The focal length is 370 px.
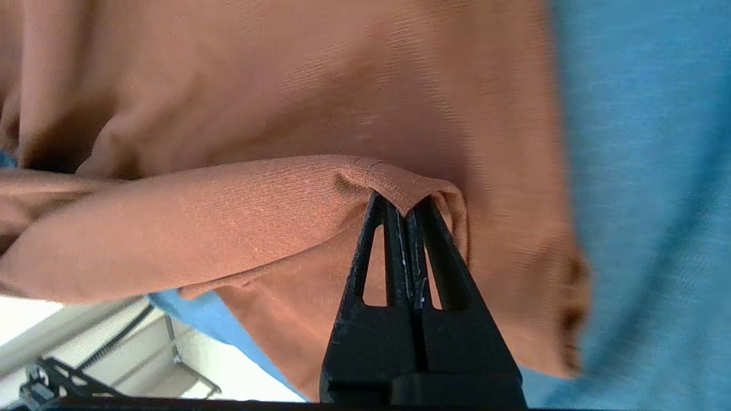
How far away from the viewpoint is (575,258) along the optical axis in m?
0.147

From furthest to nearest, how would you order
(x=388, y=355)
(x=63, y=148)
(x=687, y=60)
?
1. (x=63, y=148)
2. (x=687, y=60)
3. (x=388, y=355)

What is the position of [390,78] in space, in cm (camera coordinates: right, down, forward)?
(1.0, -5.5, 15.8)

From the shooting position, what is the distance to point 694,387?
0.470 feet

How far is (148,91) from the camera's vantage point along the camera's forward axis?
0.216 metres

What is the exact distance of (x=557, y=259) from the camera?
0.148 metres

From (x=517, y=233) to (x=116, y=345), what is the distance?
135.7 centimetres

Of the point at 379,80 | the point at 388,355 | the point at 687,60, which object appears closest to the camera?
the point at 388,355

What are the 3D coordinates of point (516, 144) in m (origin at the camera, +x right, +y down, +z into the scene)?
(0.058, -0.024, 0.143)

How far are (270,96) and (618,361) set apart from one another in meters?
0.201

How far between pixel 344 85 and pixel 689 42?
124mm

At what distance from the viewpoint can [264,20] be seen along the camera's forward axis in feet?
0.593

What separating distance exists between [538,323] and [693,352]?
0.055 m

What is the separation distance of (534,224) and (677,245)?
0.047 m

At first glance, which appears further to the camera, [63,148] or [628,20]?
[63,148]

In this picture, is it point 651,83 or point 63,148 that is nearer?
point 651,83

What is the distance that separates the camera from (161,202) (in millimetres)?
184

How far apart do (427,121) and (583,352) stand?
123 mm

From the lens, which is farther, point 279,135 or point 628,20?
point 279,135

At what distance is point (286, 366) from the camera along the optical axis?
22.6 cm

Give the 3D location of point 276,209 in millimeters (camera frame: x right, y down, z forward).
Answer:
(-38, 1, 155)

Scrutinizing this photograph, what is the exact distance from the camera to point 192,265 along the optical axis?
0.632ft

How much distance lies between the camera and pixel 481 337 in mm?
77
